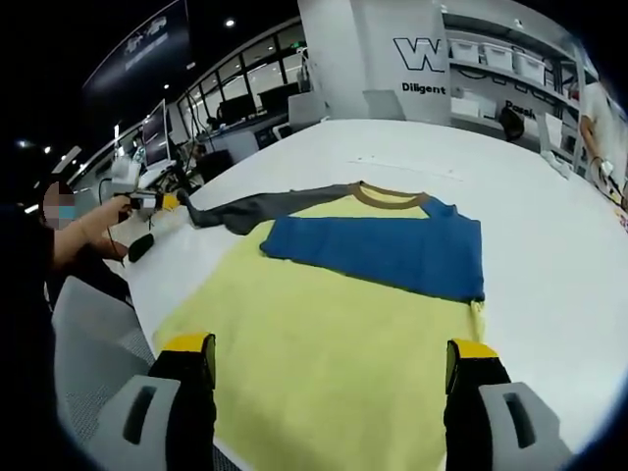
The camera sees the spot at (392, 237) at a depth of two hundred sixty-seven millimetres.
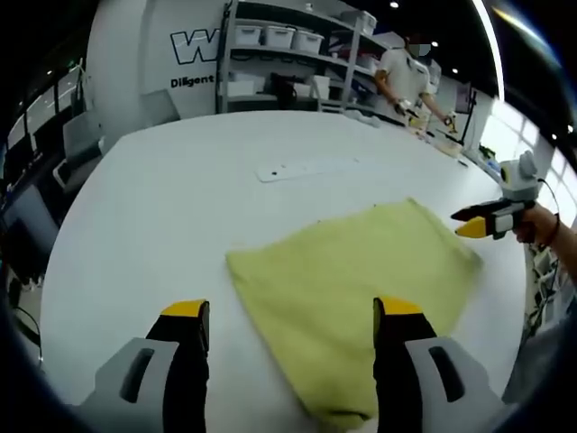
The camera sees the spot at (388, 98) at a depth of one thousand seventy-seven millimetres.
